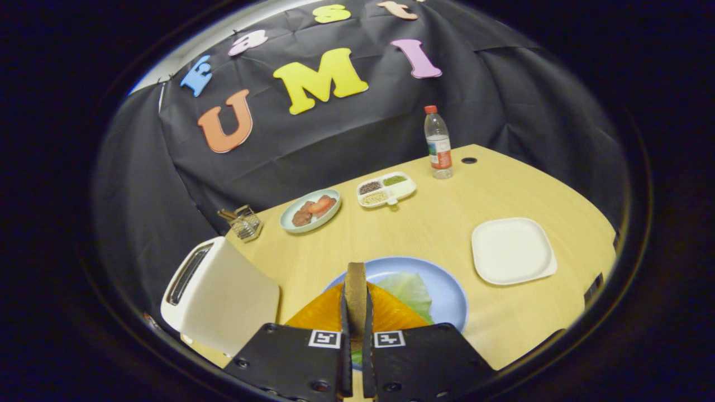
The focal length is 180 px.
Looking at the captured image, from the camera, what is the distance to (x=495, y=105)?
1.983ft

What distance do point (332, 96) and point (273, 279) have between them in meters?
0.76

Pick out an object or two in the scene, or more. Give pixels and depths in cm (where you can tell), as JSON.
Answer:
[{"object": "orange-brown base slice", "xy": [391, 316], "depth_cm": 8.6}, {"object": "leafy greens", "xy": [410, 290], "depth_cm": 19.9}, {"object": "white square tray", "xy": [513, 250]}, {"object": "blue plate", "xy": [447, 290], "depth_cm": 17.9}, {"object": "divided condiment tray", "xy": [386, 189], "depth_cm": 49.4}, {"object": "water bottle", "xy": [438, 144]}]

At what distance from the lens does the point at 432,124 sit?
1.273 ft

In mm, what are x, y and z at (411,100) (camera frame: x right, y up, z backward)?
(214, 523, -640)

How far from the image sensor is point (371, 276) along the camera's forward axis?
246mm

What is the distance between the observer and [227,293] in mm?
147

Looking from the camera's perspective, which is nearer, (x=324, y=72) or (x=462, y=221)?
(x=462, y=221)

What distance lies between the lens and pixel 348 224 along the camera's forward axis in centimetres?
42.3

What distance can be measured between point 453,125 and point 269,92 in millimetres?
872

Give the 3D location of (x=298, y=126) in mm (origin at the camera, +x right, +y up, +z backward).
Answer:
(-274, 378, -660)

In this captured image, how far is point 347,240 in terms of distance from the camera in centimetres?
36.7

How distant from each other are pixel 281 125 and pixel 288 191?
344 millimetres

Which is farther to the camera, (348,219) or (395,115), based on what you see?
(395,115)

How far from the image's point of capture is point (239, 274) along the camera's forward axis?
18.7cm

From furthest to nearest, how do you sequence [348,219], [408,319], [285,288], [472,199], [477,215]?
[348,219], [472,199], [477,215], [285,288], [408,319]

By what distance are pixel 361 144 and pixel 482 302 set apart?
2.403 feet

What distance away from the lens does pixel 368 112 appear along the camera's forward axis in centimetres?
66.2
